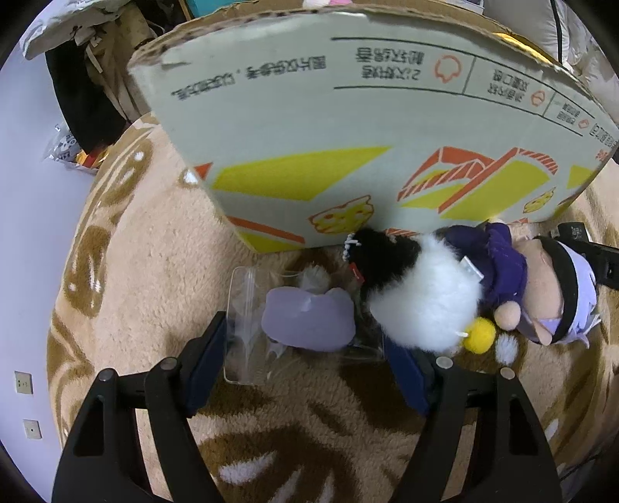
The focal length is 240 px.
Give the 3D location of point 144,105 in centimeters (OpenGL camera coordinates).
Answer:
(-59.0, 53.7, -59.3)

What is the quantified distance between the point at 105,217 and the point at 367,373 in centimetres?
26.2

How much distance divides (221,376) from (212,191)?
3.64 inches

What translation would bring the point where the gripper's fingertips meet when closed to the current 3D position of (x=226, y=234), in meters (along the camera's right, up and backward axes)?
(-0.048, 0.045, -0.008)

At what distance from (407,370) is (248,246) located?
9.3cm

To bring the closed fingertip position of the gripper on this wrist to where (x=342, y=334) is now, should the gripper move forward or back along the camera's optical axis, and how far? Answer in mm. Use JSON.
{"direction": "back", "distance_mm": 30}

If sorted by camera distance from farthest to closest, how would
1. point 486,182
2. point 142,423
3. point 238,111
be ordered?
1. point 142,423
2. point 486,182
3. point 238,111

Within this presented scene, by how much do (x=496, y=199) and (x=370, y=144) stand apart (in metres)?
0.08

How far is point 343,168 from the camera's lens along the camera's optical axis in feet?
0.24

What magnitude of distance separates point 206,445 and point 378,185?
157 millimetres

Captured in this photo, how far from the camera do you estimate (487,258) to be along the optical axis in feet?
0.27

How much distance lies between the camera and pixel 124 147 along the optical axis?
24.6cm

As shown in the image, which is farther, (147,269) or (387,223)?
(147,269)

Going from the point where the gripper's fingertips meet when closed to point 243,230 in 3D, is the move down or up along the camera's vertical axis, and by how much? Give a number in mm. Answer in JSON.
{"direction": "up", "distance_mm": 44}

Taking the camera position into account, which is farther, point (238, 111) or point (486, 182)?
point (486, 182)

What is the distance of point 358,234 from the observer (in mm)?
104

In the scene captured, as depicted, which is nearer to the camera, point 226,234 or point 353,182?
point 353,182

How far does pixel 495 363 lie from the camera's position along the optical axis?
0.309 feet

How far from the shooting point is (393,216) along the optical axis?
0.334 feet

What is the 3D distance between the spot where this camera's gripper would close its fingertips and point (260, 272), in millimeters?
35

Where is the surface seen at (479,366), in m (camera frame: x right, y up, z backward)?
(0.097, -0.064, -0.096)

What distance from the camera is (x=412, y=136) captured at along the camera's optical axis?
0.06m

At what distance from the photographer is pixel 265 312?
0.10m

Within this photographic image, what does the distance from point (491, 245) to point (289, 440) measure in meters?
0.14

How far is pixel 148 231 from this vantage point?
153 mm

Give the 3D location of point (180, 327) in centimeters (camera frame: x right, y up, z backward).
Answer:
(-7.3, -4.4, -12.1)

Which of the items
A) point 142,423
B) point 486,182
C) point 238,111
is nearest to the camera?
point 238,111
